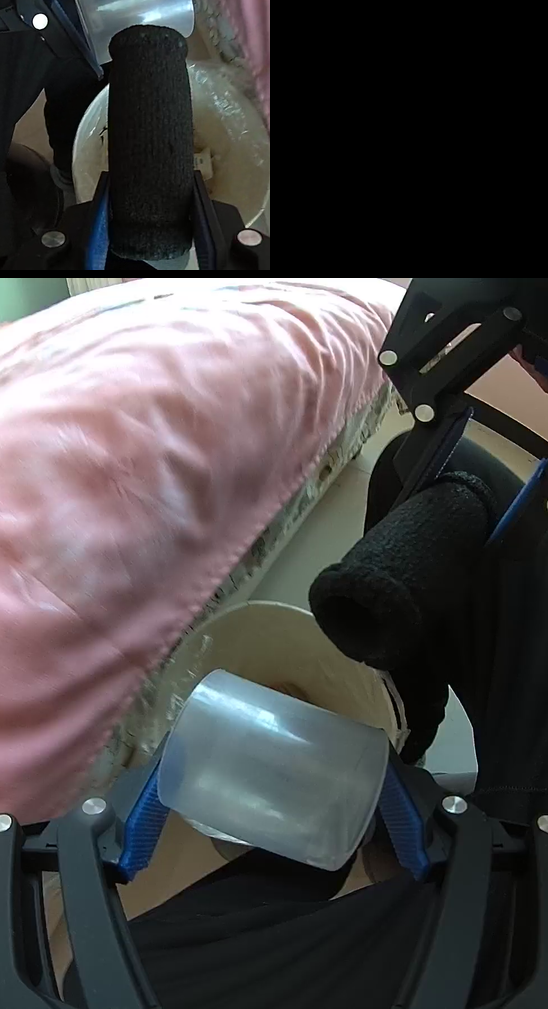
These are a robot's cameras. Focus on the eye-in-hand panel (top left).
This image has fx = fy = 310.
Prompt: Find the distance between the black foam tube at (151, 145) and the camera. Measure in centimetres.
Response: 10.0 cm

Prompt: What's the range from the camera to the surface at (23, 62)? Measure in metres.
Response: 0.298 m

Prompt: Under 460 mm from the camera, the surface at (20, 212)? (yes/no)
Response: yes

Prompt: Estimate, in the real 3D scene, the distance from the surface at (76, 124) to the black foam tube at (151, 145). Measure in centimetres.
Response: 39.1 cm

